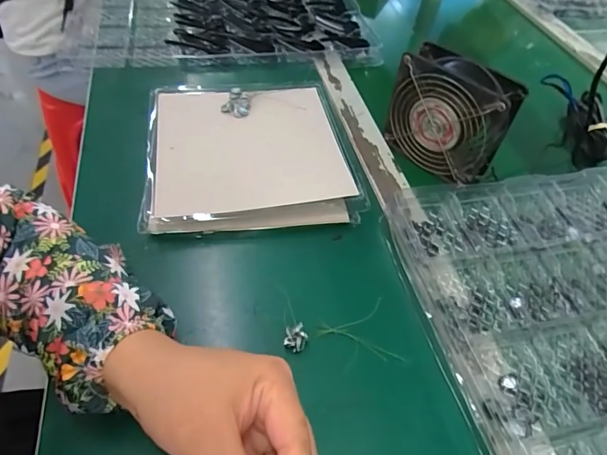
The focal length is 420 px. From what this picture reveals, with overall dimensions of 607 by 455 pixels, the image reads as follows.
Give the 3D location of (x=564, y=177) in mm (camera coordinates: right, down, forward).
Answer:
(276, -53, 446)

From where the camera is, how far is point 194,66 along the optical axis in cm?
57.0

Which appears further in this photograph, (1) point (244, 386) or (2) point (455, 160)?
(2) point (455, 160)

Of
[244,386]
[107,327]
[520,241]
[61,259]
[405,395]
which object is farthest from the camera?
[520,241]

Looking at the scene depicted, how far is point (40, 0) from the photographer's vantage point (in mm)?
874

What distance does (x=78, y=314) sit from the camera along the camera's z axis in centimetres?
24.4

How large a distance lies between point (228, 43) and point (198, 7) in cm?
14.3

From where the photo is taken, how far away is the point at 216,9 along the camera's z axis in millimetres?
664

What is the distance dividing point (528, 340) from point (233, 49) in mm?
505

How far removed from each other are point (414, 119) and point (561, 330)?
0.823 ft

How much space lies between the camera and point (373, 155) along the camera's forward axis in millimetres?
483

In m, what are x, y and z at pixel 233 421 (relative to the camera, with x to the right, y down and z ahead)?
(-0.033, 0.092, 0.199)

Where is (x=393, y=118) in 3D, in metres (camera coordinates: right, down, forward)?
(0.105, -0.128, 0.486)

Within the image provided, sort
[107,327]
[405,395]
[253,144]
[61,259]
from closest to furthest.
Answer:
[107,327] < [61,259] < [405,395] < [253,144]

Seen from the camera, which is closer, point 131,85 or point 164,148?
point 164,148

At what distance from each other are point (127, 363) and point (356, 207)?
0.243 metres

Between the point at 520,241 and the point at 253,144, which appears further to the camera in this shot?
the point at 253,144

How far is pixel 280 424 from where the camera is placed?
19.8 cm

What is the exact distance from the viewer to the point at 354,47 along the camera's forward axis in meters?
0.603

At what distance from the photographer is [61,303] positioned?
24.9 centimetres

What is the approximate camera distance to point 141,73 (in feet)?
1.776

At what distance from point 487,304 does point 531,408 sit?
0.265ft

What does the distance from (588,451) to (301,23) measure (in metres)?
0.644
